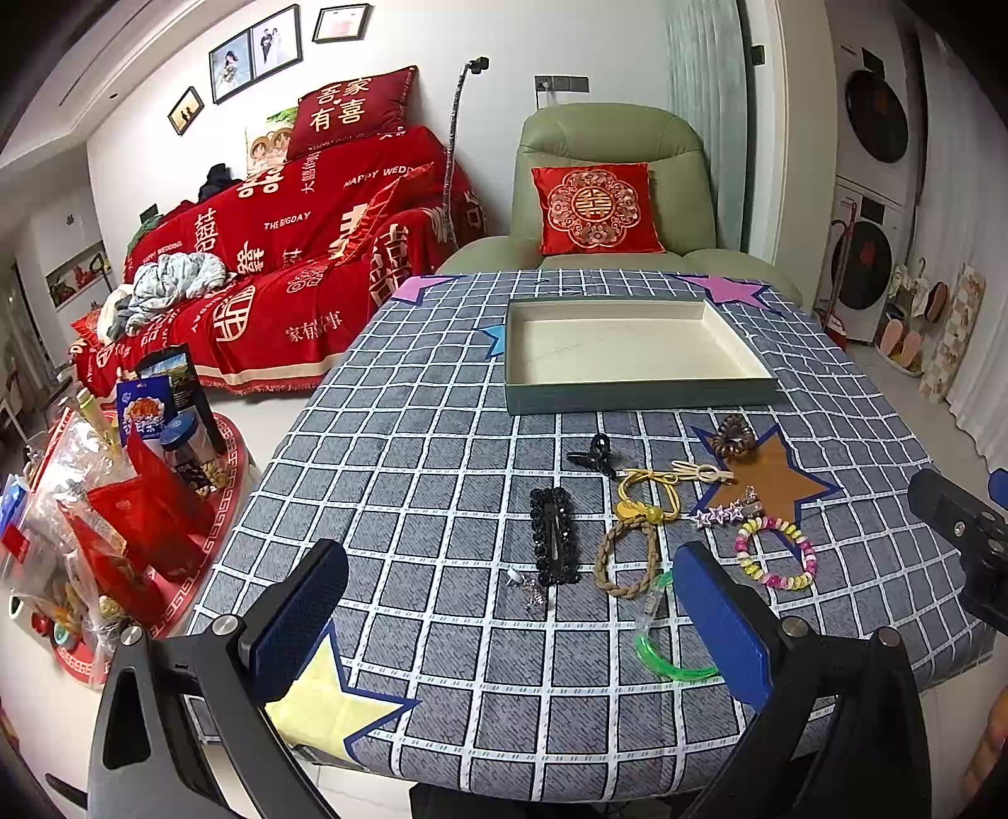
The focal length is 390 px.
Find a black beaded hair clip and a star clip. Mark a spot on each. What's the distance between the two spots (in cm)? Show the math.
Black beaded hair clip: at (554, 529), depth ~ 27.1 cm
Star clip: at (724, 513), depth ~ 25.7 cm
Difference across the image ~ 13.0 cm
Depth difference = 27.1 - 25.7 = 1.4 cm
Distance = sqrt(difference across the image**2 + depth difference**2) = sqrt(13.0**2 + 1.4**2) = 13.1 cm
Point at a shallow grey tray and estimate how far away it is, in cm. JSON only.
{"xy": [636, 397], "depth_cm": 35.1}
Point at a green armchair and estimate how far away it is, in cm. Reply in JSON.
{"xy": [683, 200], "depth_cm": 112.5}
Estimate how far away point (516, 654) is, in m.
0.204
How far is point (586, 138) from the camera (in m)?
1.133
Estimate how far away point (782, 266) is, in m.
1.088
